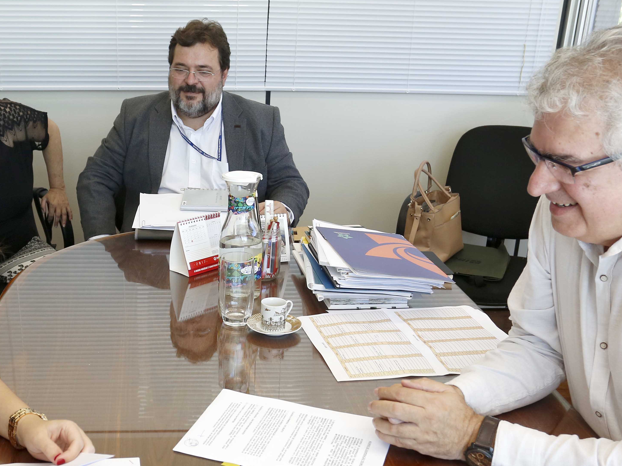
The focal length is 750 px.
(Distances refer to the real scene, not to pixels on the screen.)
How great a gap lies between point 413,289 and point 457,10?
2421mm

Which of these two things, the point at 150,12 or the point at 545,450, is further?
the point at 150,12

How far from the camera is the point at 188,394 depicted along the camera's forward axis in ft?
4.34

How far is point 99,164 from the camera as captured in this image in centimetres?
305

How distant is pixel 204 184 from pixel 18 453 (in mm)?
2080

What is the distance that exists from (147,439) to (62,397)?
0.23 meters

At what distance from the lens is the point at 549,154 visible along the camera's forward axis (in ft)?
4.22

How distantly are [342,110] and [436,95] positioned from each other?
481mm

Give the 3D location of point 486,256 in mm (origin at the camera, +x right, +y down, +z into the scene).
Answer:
(738, 107, 3339)

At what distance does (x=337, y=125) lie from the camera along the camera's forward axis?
3.91 metres

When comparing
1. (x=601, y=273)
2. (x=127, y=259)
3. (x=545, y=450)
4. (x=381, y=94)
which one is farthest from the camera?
(x=381, y=94)

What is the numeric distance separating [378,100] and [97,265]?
2.19 m

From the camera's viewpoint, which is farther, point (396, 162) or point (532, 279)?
point (396, 162)

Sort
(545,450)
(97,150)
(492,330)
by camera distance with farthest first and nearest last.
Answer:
(97,150)
(492,330)
(545,450)

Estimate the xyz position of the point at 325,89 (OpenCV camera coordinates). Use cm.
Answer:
(6, -71, 384)

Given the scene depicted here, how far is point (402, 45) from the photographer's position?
387 centimetres

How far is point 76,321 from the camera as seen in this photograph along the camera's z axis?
1.66 metres

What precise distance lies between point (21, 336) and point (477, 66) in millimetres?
3000

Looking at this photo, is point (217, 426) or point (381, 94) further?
point (381, 94)

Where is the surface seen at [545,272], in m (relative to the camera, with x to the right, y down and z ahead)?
(0.45, 0.08, 1.53)

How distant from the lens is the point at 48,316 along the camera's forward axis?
66.6 inches

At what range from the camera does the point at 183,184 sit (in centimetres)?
310

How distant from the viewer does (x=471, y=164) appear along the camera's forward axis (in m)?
3.62
